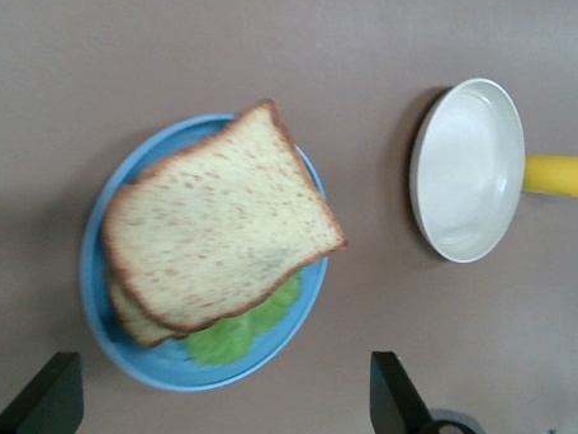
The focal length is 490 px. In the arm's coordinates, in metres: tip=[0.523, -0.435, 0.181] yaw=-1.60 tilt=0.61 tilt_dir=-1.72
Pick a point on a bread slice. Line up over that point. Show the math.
Bread slice: pixel (222, 218)
Spot straight below the gripper: (83, 242)
Gap right in the image: about 0.083 m
Gap up in the image: about 0.009 m
Image right, in the arm's axes = (cos(yaw), sin(yaw)) = (cos(-1.60), sin(-1.60)) = (-0.029, -1.000)
Image up, in the arm's axes = (-sin(yaw), cos(yaw)) = (1.000, -0.029)
Move = gap right * image right + gap up * image up = 0.083 * (-0.029, -1.000) + 0.009 * (1.000, -0.029) = (0.007, -0.083) m
Target = tip + move = (0.523, -0.435) + (0.007, -0.083) = (0.530, -0.518) m
Length of the move = sqrt(0.007^2 + (-0.083)^2) = 0.083 m
Lined up already (within 0.02 m)? 0.083 >= 0.02, so no
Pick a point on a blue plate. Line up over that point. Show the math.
Blue plate: pixel (162, 367)
Spot straight below the gripper: (83, 242)
Gap right in the image: about 0.048 m
Gap up in the image: about -0.100 m
Image right, in the arm's axes = (cos(yaw), sin(yaw)) = (cos(-1.60), sin(-1.60)) = (-0.029, -1.000)
Image up, in the arm's axes = (-sin(yaw), cos(yaw)) = (1.000, -0.029)
Move = gap right * image right + gap up * image up = 0.048 * (-0.029, -1.000) + (-0.100) * (1.000, -0.029) = (-0.101, -0.045) m
Target = tip + move = (0.523, -0.435) + (-0.101, -0.045) = (0.422, -0.480) m
Length of the move = sqrt((-0.101)^2 + (-0.045)^2) = 0.111 m
Lined up already (within 0.02 m)? 0.111 >= 0.02, so no
